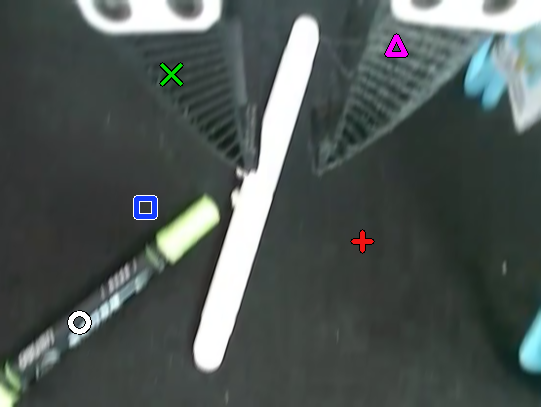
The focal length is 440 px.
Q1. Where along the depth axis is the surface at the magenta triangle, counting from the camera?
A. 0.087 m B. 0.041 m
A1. A

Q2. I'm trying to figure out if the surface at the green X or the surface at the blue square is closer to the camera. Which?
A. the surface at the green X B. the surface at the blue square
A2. A

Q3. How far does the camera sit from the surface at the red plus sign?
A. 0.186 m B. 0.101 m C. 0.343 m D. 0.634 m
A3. A

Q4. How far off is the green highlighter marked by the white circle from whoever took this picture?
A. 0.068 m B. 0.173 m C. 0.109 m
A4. B

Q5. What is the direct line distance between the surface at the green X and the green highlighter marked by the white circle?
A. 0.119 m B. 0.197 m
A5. A

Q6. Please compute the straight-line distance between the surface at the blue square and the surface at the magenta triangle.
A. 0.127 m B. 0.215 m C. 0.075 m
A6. A

